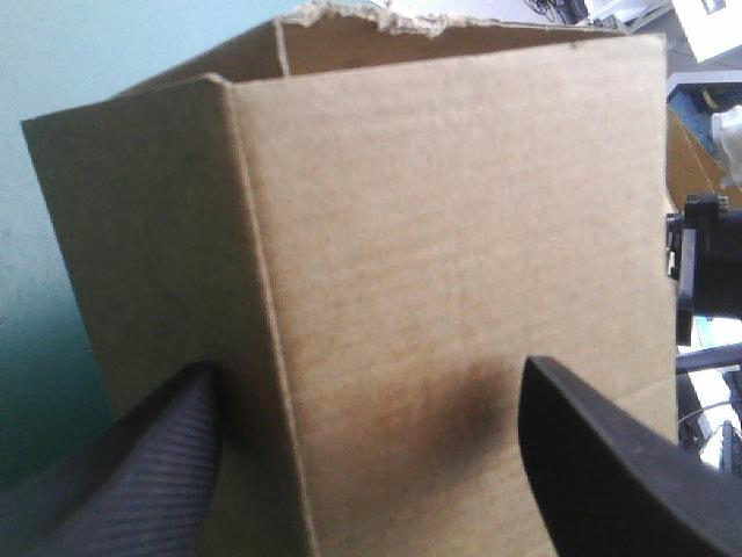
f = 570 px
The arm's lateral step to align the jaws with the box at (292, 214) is 1.4 cm to the left.
